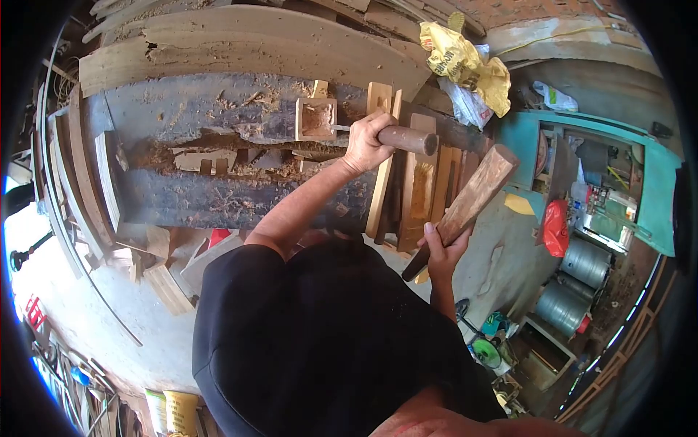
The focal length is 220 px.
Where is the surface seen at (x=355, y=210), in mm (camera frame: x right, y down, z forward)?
(18, -24, 606)

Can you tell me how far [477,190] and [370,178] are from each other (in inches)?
14.38

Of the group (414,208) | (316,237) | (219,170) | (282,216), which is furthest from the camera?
(414,208)

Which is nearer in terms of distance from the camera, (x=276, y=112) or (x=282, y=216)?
(x=282, y=216)

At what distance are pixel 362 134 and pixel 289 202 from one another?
0.511 ft

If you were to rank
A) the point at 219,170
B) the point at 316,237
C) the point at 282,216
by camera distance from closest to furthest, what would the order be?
the point at 282,216, the point at 316,237, the point at 219,170

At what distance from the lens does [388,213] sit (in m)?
0.628

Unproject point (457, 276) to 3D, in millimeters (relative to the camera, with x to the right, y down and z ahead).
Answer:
(1075, 564, 1988)

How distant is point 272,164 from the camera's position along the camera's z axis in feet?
3.595

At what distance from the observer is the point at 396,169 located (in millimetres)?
595

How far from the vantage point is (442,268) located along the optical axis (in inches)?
13.39

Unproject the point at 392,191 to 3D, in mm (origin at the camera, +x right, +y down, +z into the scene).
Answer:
(121, -76, 613)

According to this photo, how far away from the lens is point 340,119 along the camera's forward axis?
0.520 m

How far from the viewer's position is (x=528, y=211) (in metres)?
2.008

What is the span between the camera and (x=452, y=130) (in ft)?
2.003

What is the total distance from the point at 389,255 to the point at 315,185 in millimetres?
1179

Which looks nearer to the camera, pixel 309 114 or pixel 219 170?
pixel 309 114

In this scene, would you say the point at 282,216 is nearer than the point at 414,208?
Yes

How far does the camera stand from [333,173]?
1.195 ft

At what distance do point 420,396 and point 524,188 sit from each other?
5.295 feet

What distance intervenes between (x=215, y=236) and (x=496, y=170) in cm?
84.7

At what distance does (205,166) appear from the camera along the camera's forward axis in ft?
1.654

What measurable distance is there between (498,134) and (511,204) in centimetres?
90.2
